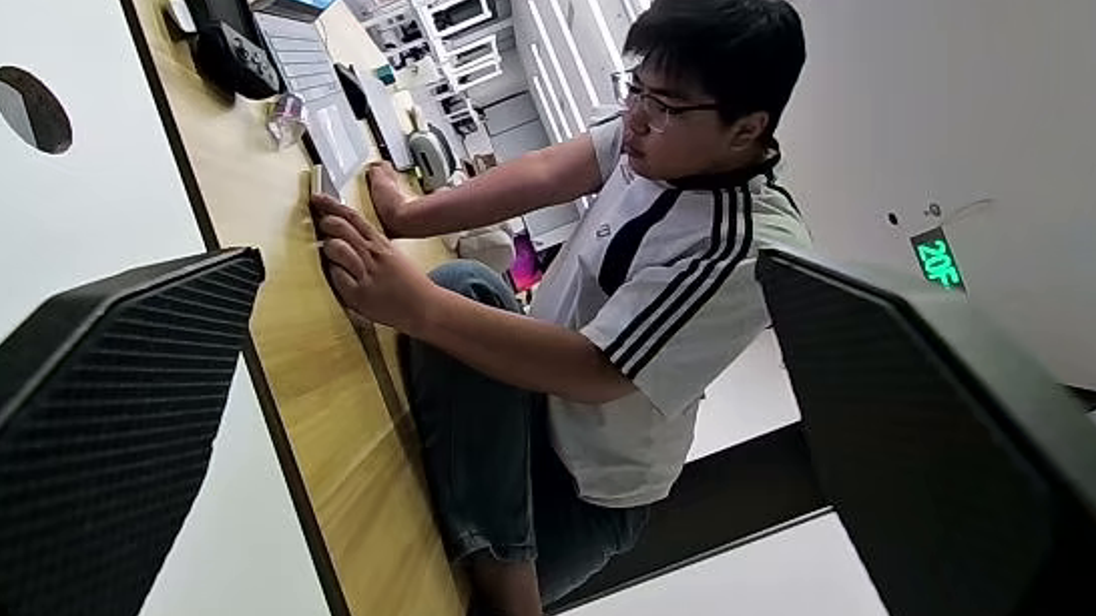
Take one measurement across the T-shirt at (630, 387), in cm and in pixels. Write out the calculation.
Physical size ≈ 46.0 cm
Endpoints: (592, 503), (701, 179)
Apparent size = √((701 − 592)² + (503 − 179)²) = 342 px
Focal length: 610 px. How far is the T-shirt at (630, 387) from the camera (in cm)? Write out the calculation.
Depth = focal length × physical size / apparent size = 610 × 46.0 / 342 = 82.0 cm
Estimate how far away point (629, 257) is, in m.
0.828
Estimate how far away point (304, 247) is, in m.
0.592
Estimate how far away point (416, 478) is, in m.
0.647
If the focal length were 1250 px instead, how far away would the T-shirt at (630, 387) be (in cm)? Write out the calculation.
Depth = focal length × physical size / apparent size = 1250 × 46.0 / 342 = 168.1 cm
